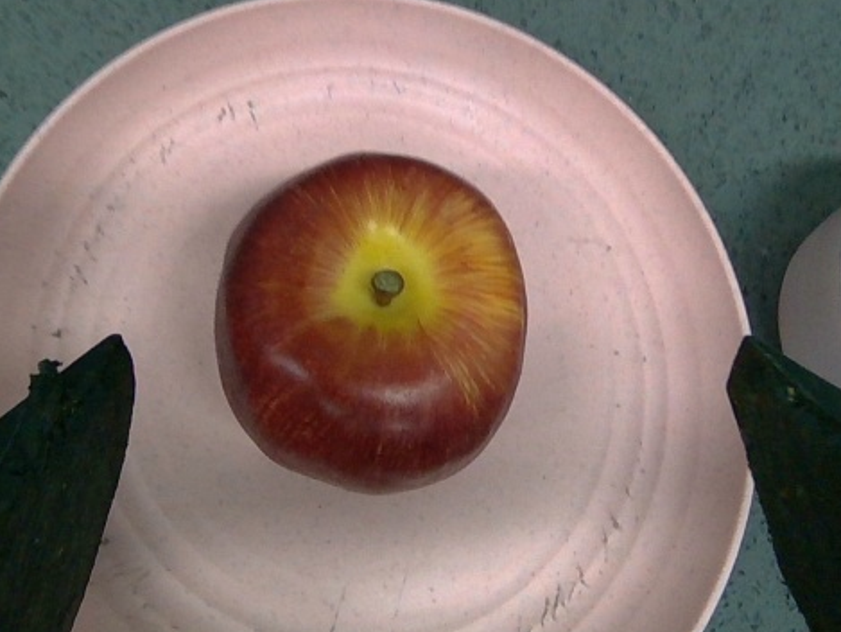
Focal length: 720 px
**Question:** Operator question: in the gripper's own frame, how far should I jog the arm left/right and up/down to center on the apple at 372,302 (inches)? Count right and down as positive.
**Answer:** [-0.3, 0.8]

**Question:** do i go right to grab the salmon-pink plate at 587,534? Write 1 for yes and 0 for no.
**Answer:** 1

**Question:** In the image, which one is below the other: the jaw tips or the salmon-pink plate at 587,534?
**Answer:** the salmon-pink plate at 587,534

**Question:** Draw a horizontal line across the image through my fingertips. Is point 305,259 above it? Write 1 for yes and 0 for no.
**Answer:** 1

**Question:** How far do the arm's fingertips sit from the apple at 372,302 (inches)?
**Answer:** 1.9

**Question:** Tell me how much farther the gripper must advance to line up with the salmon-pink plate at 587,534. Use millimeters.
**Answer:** 57

